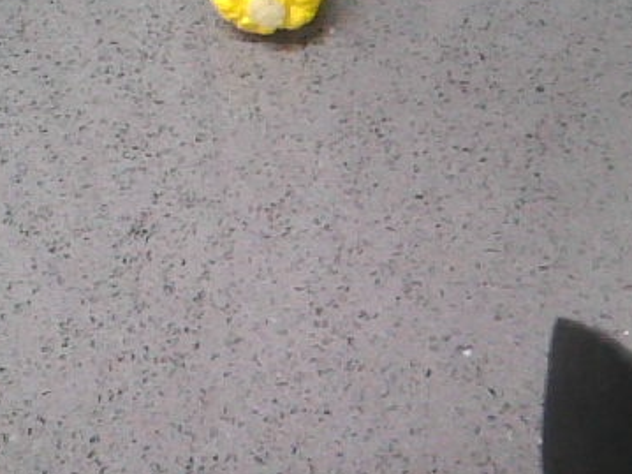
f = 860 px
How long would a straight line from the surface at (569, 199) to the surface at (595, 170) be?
0.018 metres.

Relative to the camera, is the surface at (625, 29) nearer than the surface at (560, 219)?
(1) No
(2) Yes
1

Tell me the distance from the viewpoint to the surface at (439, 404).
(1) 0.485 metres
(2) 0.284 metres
2

